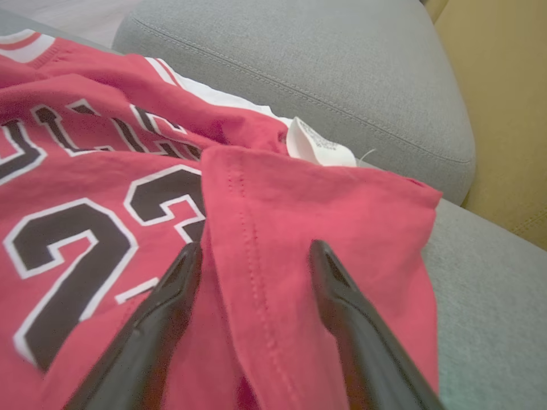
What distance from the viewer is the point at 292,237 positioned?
0.350 feet

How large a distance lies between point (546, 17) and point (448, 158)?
315mm

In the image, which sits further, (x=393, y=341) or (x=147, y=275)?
(x=147, y=275)

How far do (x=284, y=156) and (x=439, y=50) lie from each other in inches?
27.88

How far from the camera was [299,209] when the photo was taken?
117 millimetres

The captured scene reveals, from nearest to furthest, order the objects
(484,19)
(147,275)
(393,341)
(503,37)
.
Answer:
1. (393,341)
2. (147,275)
3. (503,37)
4. (484,19)

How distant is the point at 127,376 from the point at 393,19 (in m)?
0.793

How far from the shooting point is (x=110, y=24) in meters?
1.033

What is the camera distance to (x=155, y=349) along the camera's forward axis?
0.209 feet

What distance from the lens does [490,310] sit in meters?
0.153

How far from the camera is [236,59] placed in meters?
0.367

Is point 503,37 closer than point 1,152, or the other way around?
point 1,152

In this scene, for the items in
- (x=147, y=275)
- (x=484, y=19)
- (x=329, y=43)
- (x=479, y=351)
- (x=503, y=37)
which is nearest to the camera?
(x=147, y=275)

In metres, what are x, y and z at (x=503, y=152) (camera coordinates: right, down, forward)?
(0.318, -0.071, 0.411)

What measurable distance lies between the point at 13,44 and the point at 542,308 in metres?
0.350

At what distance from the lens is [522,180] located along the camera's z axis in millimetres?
366

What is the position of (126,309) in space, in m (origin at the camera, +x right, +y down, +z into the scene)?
(-0.048, 0.034, 0.086)

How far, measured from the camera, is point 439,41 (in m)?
0.747

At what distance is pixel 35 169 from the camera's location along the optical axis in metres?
0.109

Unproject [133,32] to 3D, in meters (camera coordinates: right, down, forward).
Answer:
(-0.186, -0.229, 0.371)

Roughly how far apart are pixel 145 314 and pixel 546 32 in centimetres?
64.7

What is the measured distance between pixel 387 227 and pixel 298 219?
0.044 m

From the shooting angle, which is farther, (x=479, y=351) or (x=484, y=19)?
(x=484, y=19)
